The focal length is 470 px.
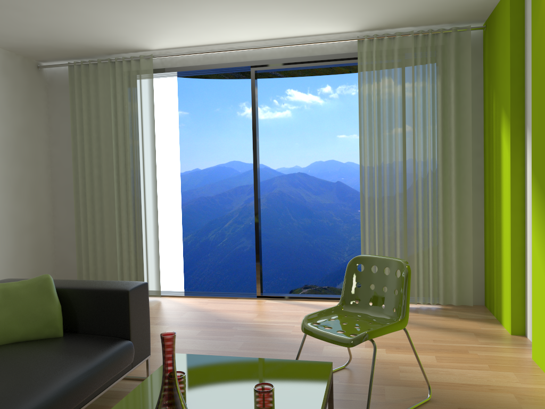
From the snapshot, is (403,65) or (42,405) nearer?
(42,405)

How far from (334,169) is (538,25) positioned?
800 cm

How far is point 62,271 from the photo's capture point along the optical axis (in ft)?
17.9

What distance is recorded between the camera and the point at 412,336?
3649mm

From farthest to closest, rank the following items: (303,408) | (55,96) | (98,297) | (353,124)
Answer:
(353,124), (55,96), (98,297), (303,408)

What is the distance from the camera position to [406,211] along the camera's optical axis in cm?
450

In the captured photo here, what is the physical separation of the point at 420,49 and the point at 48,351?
12.7 feet

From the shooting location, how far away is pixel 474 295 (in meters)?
4.52

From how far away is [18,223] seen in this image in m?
4.93

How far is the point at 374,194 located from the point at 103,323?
2.80 m

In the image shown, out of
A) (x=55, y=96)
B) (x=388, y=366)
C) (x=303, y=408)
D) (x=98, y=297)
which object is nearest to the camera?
(x=303, y=408)

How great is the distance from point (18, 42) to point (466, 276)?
4.83 meters

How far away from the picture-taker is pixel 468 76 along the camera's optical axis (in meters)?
4.31

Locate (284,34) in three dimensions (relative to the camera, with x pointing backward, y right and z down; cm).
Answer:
(-454, 12, -163)

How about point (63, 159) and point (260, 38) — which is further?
point (63, 159)

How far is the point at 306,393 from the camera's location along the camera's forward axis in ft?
6.34

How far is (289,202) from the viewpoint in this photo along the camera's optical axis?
11101mm

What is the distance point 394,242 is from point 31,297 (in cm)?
317

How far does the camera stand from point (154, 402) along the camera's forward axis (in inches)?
74.1

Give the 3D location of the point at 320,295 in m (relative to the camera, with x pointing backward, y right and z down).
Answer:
(-4.93, 0.50, 0.95)

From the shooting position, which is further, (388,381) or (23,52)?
(23,52)

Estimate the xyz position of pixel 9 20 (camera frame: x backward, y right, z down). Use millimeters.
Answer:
(-3970, -2214, -1547)

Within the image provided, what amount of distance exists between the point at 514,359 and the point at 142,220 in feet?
12.1
